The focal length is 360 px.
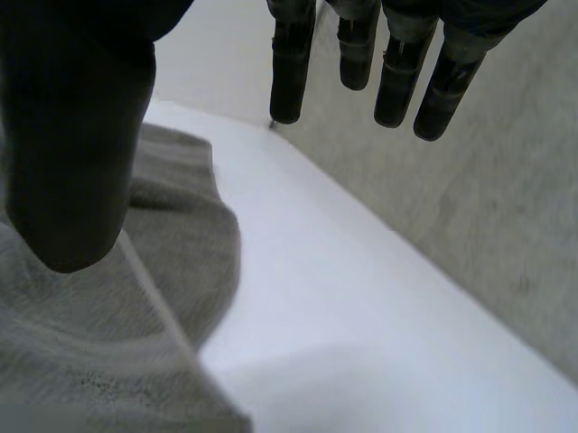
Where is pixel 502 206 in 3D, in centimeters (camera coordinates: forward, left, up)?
(59.4, -36.4, 1.2)

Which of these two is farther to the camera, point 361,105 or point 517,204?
point 361,105

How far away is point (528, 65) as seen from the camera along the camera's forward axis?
57.7 centimetres

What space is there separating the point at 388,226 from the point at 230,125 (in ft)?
1.60

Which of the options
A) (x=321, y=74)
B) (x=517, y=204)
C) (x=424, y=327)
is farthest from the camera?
(x=321, y=74)

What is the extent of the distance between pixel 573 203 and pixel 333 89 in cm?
58.2

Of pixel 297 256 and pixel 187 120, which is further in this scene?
pixel 187 120

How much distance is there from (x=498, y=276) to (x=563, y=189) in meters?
0.17

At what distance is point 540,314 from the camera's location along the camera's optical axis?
54.2 centimetres

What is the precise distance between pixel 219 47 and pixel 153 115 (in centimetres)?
23.9

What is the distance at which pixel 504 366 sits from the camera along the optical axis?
1.550 feet

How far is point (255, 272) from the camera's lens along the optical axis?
43.1 centimetres

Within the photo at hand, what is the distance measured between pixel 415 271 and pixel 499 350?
0.17m

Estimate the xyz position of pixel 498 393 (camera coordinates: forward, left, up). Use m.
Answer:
(0.418, -0.252, -0.214)

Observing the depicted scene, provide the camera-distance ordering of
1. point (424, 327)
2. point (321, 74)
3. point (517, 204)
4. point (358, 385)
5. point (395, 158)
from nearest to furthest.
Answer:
1. point (358, 385)
2. point (424, 327)
3. point (517, 204)
4. point (395, 158)
5. point (321, 74)

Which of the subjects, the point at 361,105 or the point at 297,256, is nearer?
the point at 297,256

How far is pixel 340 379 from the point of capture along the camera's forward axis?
34.1cm

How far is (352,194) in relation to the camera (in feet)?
2.75

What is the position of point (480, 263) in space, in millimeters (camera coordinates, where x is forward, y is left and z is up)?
(615, -337, -88)

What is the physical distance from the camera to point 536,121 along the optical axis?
1.851 ft

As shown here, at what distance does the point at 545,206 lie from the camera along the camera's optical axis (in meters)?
0.55

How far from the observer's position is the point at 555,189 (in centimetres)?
53.8

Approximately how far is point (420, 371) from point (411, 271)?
236 mm
